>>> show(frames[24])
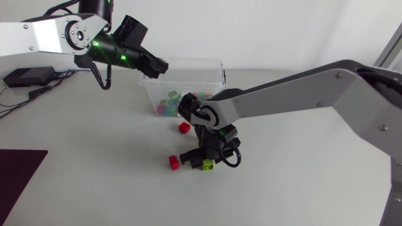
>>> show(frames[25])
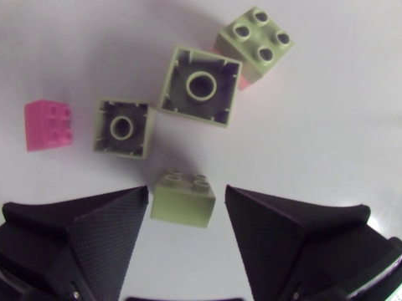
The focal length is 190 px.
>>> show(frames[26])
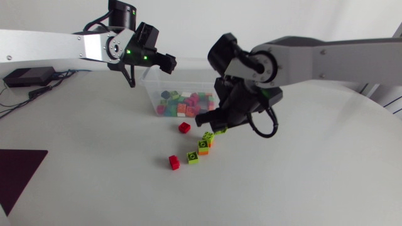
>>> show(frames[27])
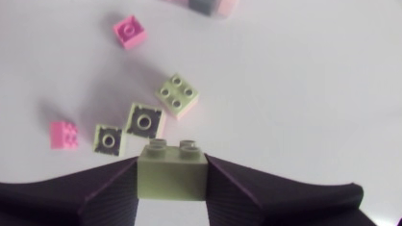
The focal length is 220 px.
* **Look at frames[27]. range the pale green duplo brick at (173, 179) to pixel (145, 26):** 9.1 inches
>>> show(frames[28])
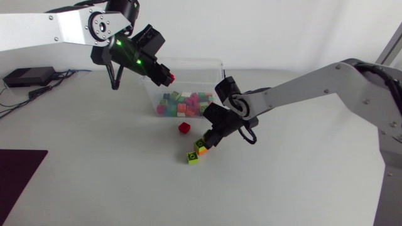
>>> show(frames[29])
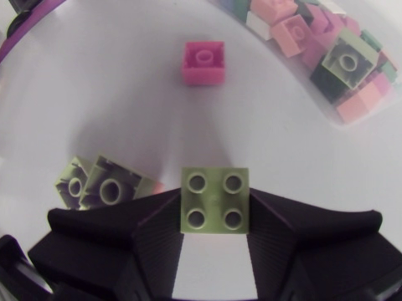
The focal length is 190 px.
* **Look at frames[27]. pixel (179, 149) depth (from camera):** 4.1 inches
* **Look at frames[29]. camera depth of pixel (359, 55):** 2.9 inches
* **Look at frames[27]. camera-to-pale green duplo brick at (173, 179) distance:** 3.6 inches
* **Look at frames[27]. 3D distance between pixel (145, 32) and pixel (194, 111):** 4.3 inches
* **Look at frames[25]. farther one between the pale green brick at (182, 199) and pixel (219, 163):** pixel (219, 163)
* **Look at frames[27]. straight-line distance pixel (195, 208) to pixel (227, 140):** 3.3 inches
